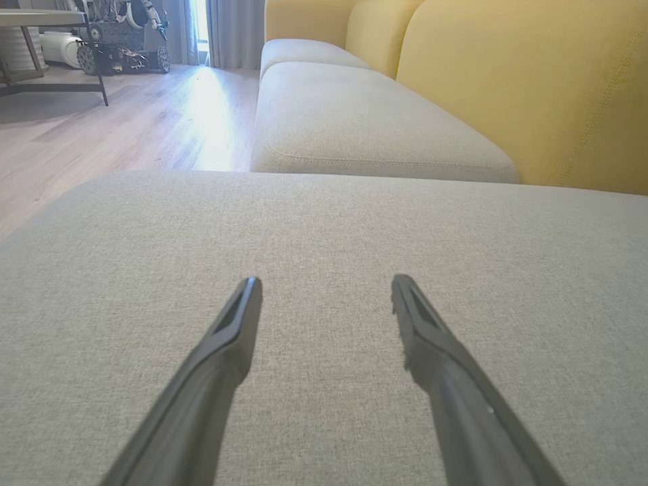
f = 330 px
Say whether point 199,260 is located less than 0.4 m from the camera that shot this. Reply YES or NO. YES
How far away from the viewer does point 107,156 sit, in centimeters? 134.2 cm
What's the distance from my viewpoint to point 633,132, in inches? 23.7 in
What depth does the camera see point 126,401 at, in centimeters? 17.6 cm
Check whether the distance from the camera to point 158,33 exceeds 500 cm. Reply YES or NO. NO
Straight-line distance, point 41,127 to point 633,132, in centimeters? 218.5 cm
